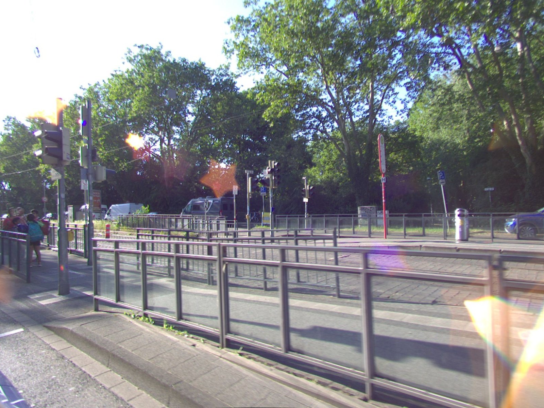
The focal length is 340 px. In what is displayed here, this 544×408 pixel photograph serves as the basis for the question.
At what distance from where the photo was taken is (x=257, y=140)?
168ft

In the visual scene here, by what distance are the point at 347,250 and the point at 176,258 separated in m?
5.85

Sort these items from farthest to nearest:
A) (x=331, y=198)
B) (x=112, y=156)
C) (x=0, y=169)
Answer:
(x=0, y=169) → (x=112, y=156) → (x=331, y=198)

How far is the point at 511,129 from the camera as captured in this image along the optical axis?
23.1 metres

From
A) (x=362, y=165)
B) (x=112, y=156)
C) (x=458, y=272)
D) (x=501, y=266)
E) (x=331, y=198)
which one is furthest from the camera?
(x=112, y=156)

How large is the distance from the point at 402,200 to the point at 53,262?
2525 centimetres

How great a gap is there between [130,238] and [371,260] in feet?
51.8

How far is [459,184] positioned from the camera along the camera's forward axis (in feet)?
132

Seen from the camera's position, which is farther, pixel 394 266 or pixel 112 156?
pixel 112 156

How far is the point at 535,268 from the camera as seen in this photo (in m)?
8.28

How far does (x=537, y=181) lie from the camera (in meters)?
20.6

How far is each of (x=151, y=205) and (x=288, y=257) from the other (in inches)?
1413

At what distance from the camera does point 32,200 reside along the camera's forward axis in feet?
237

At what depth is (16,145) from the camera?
6097 centimetres

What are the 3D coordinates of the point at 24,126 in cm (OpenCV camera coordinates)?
(-4677, -1418, 6232)

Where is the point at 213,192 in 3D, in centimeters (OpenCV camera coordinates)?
(-766, -141, 4344)

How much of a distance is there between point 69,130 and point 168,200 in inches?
628

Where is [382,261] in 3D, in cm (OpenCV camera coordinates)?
(316, 160, 987)

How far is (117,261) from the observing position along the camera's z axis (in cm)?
1077

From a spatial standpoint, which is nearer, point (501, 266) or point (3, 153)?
point (501, 266)

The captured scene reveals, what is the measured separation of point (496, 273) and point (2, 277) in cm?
1121

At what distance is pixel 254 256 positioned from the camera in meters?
11.4

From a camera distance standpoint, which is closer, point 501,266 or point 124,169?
point 501,266
